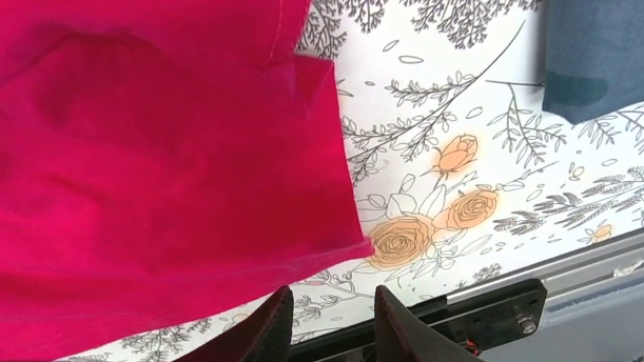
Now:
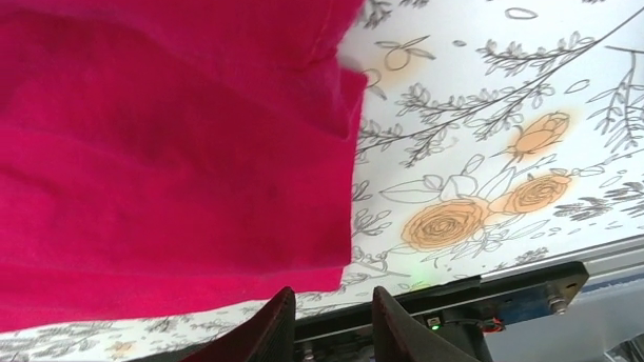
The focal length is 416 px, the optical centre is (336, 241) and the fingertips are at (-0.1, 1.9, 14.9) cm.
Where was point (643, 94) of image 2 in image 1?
[531, 116]
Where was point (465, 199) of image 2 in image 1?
[409, 216]
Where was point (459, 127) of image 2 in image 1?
[386, 151]
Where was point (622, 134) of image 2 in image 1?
[527, 151]
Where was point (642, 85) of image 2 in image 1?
[527, 110]
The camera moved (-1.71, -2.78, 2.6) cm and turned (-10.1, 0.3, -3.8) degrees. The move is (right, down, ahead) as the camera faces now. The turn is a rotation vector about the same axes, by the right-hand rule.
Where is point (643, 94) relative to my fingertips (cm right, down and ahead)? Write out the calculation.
In image 1: (531, 116)
Lens distortion: small
Corrected for the turn = (531, 116) rotated by (10.1, -0.3, 3.8) degrees = (553, 46)
Shift in x = 553 − 643 = -90 px
Pixels from centre = 553 − 336 = 217 px
Depth = (focal length × move right − pixels from centre × move ahead) ÷ shift = (416 × (-1.71) − 217 × 2.6) ÷ (-90) = (-711.36 − 564.2) ÷ (-90) = -1275.56 ÷ (-90) = 14.2 cm
Right of the camera = (x − centre x) × depth ÷ focal length = (643 − 336) × 14.2 ÷ 416 = 10.5 cm
Down from the camera = (y − centre y) × depth ÷ focal length = (94 − 241) × 14.2 ÷ 416 = -5.0 cm
From the fingertips = (right, down, depth) − fingertips = (10.5, -5.0, 14.2) − (-0.1, 1.9, 14.9) = (10.6, -6.9, -0.7) cm
Is that point where the fingertips would close? no
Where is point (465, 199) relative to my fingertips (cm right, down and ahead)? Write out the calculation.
In image 1: (409, 216)
Lens distortion: small
Corrected for the turn = (409, 216) rotated by (10.1, -0.3, 3.8) degrees = (413, 146)
Shift in y = 146 − 199 = -53 px
Pixels from centre = 146 − 241 = -95 px
Depth = (focal length × move down − pixels from centre × move ahead) ÷ shift = (416 × (-2.78) − (-95) × 2.6) ÷ (-53) = (-1156.48 − (-247)) ÷ (-53) = -909.48 ÷ (-53) = 17.2 cm
Right of the camera = (x − centre x) × depth ÷ focal length = (465 − 336) × 17.2 ÷ 416 = 5.3 cm
Down from the camera = (y − centre y) × depth ÷ focal length = (199 − 241) × 17.2 ÷ 416 = -1.7 cm
From the fingertips = (right, down, depth) − fingertips = (5.3, -1.7, 17.2) − (-0.1, 1.9, 14.9) = (5.4, -3.6, 2.3) cm
Is that point where the fingertips would close? no
